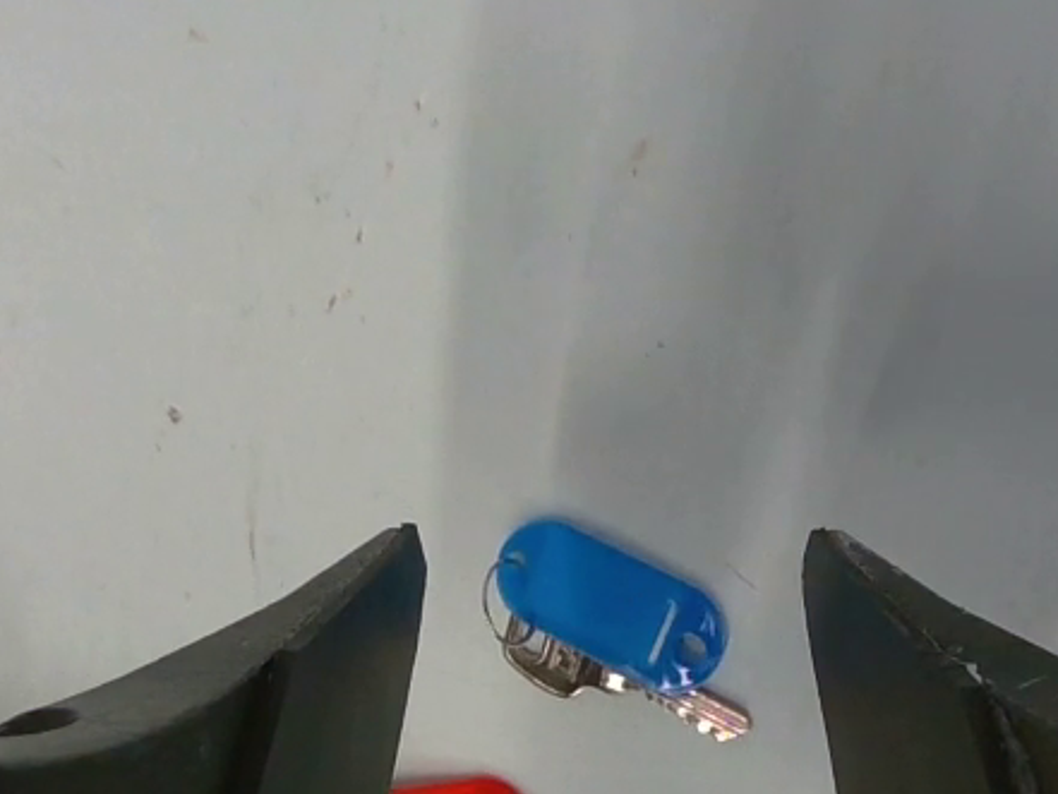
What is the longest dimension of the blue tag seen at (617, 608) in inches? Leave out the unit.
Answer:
1.9
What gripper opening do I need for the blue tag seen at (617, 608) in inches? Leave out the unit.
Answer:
0.8
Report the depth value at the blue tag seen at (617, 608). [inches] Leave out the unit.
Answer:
7.1
